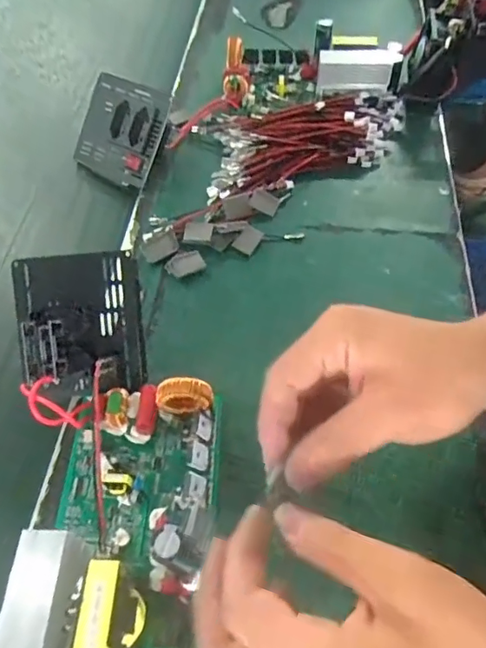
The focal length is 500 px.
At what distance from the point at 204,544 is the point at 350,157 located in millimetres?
357

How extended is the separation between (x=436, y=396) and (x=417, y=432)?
1.9cm

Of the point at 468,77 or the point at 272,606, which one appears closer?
the point at 272,606

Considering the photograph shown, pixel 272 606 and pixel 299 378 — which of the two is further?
pixel 299 378

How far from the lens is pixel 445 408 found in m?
0.235

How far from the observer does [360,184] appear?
1.497ft

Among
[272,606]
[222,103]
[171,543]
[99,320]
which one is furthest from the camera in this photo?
[222,103]

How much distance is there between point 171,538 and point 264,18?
2.086ft

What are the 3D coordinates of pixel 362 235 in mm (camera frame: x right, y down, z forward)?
(102, -75, 426)

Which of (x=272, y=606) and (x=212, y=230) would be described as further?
(x=212, y=230)

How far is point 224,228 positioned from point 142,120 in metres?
0.135

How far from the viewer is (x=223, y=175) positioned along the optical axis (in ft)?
1.501

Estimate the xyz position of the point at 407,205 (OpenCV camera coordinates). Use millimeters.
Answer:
(147, -106, 444)

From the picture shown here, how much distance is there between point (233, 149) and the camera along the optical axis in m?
0.466

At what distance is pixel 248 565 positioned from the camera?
0.207 metres

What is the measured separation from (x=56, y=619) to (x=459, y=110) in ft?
3.935

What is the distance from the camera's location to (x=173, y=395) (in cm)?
31.0

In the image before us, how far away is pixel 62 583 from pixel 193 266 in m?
0.246

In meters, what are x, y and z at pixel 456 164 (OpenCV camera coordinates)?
(0.526, -0.392, 1.224)

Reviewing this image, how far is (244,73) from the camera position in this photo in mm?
519

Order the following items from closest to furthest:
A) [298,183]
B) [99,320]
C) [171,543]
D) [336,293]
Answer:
[171,543]
[99,320]
[336,293]
[298,183]

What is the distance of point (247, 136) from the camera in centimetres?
47.2

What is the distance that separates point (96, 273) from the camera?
1.127 ft
